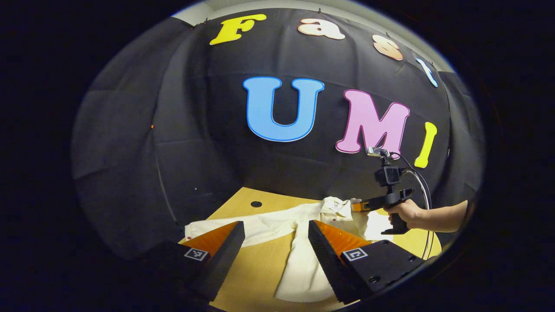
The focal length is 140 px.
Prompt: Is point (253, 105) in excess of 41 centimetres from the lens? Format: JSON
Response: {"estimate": true}

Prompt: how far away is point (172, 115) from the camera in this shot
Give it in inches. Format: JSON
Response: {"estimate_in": 19.4}

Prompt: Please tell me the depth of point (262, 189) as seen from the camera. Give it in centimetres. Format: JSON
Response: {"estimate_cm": 73.6}

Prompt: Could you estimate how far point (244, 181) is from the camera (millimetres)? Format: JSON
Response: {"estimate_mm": 730}

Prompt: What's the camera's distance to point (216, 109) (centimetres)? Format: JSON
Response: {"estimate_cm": 56.6}

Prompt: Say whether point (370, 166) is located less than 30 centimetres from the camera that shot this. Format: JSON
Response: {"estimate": false}

